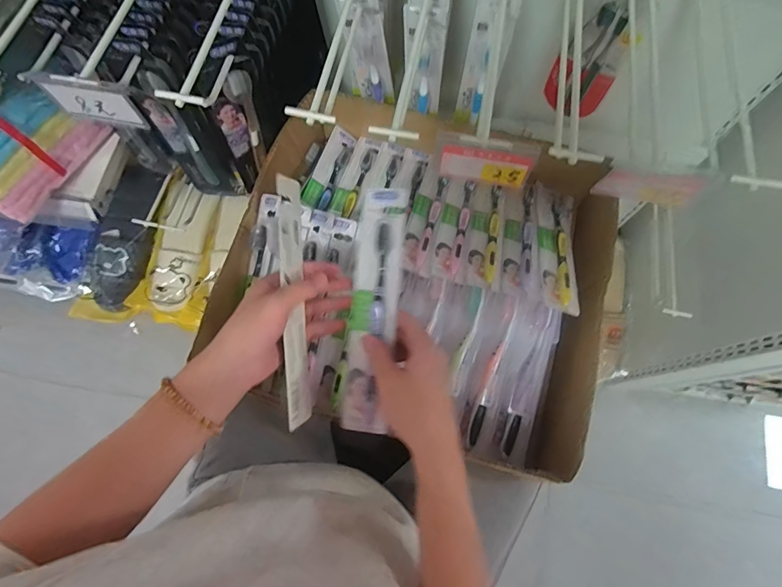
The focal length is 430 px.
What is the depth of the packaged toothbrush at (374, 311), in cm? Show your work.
Edges: (383, 189), (361, 431)
Physical span across the view ≈ 23.1 cm
Span in pixels = sqrt((383 - 361)^2 + (431 - 189)^2) = 243 px
Distance from the camera = focal length * physical span / span in pixels = 430 * 23.1 / 243 = 40.9 cm
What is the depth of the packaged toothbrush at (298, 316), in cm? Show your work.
Edges: (287, 176), (300, 425)
Physical span across the view ≈ 23.4 cm
Span in pixels = sqrt((300 - 287)^2 + (425 - 176)^2) = 249 px
Distance from the camera = focal length * physical span / span in pixels = 430 * 23.4 / 249 = 40.4 cm
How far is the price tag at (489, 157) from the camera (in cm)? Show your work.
Edges: (437, 144), (536, 161)
Physical span across the view ≈ 8.0 cm
Span in pixels = sqrt((536 - 437)^2 + (161 - 144)^2) = 100 px
Distance from the camera = focal length * physical span / span in pixels = 430 * 8.0 / 100 = 34.4 cm
